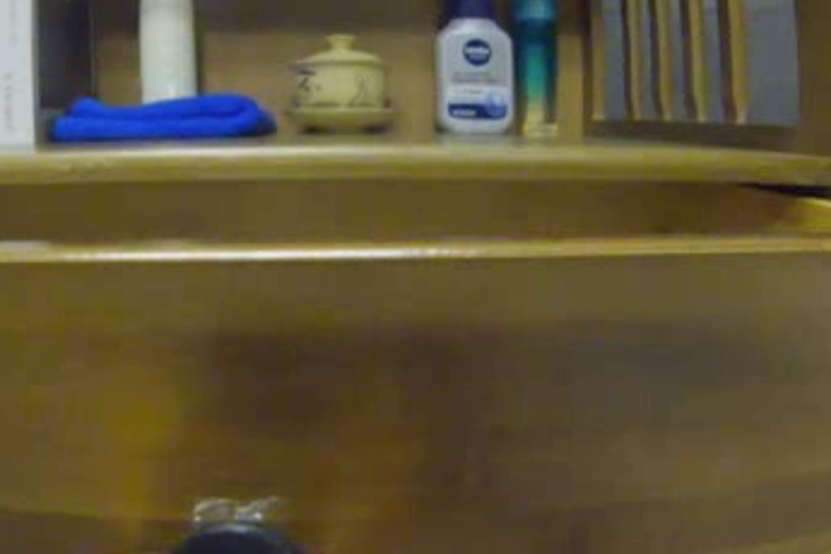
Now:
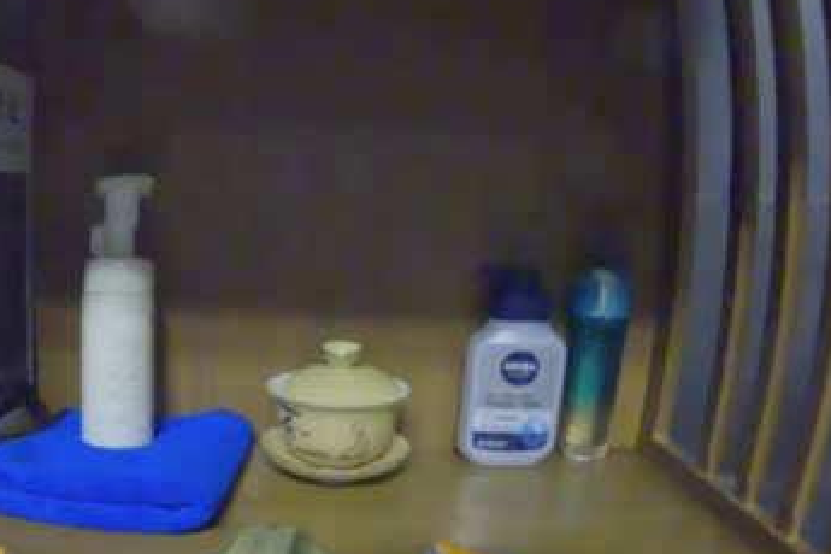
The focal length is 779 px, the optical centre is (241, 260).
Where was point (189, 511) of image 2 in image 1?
[242, 118]
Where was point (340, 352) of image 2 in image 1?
[340, 41]
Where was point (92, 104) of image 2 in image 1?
out of view
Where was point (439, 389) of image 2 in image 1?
[417, 77]
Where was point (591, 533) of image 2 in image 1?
[544, 141]
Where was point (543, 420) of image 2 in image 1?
[501, 94]
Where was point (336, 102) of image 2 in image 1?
out of view
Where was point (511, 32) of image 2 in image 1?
out of view
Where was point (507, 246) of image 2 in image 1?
out of view
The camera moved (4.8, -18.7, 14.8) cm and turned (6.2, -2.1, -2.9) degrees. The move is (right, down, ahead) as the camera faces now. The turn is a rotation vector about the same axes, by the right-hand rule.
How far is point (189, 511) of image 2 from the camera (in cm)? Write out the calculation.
Same point in image 1: (242, 118)
Lens distortion: too large to triangulate
Depth ≈ 35.7 cm
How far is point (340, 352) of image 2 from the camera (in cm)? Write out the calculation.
Same point in image 1: (340, 41)
Lens distortion: too large to triangulate
Depth ≈ 44.5 cm
